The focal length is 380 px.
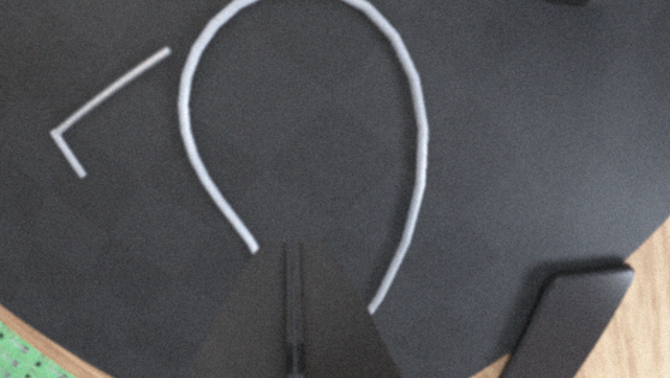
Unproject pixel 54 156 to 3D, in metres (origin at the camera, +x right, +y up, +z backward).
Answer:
(-0.124, 0.017, -0.139)

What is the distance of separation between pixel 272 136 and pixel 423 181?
6.2 cm

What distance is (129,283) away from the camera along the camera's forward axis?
174 millimetres

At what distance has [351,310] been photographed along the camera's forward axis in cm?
7.8

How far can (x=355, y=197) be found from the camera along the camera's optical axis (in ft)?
0.516

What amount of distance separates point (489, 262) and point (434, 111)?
0.277 ft

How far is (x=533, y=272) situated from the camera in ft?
0.603

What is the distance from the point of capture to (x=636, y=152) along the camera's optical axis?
153mm

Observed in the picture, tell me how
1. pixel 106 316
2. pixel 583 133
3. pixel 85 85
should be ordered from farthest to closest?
pixel 106 316, pixel 583 133, pixel 85 85

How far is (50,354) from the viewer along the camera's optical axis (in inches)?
8.08

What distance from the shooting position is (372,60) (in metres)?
0.132

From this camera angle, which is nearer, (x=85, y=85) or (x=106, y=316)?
(x=85, y=85)

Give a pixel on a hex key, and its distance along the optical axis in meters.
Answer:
[98, 101], 0.127 meters

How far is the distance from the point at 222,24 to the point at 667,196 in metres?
0.246

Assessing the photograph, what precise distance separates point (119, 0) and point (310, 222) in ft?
0.388

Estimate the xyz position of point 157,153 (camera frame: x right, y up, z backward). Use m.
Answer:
(-0.071, 0.015, -0.143)

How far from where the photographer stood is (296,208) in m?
0.158

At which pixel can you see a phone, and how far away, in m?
[557,337], 0.201 m
